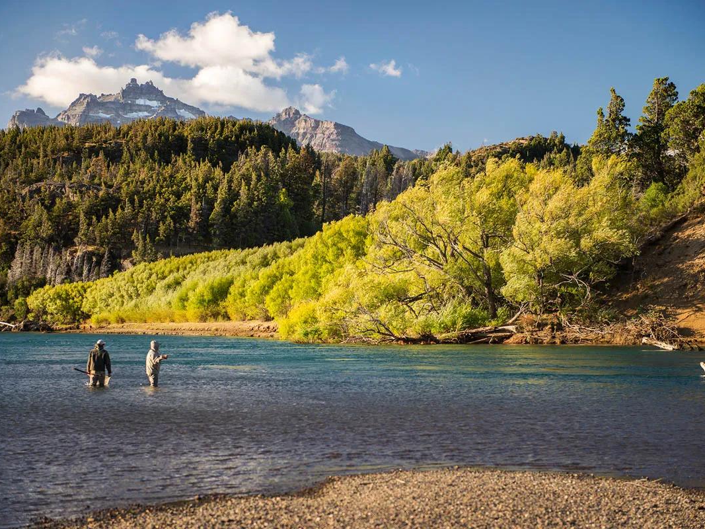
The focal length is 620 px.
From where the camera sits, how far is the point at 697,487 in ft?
40.4

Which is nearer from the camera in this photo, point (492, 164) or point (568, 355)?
point (568, 355)

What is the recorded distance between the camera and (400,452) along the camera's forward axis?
50.6 ft

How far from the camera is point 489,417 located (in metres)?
20.2

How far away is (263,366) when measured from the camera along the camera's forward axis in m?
41.8

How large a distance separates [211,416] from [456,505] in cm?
1223

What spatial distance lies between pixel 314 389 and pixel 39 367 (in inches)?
995

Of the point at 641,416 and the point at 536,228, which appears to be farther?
the point at 536,228

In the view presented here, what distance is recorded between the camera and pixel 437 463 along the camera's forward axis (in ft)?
46.7

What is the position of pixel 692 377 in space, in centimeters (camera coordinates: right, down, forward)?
(1698, 563, 3082)

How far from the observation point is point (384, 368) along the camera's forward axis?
36.9m

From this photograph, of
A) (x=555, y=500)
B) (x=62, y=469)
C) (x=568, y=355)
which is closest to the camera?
(x=555, y=500)

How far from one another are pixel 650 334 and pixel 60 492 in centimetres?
5188

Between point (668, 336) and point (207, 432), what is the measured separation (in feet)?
151

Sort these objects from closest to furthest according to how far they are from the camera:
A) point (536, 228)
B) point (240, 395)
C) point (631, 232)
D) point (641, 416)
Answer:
1. point (641, 416)
2. point (240, 395)
3. point (536, 228)
4. point (631, 232)

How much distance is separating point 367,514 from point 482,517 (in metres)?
1.89

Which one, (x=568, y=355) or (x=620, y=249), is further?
(x=620, y=249)

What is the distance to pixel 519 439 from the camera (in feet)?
55.2

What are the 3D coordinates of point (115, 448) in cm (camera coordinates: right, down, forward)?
(-615, 477, 1596)

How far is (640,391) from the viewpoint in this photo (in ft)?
85.5

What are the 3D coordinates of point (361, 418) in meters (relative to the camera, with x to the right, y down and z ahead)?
(0.29, 5.12, 20.53)

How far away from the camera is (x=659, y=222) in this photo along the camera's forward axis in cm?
6943

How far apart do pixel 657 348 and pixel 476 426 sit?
38.9 m
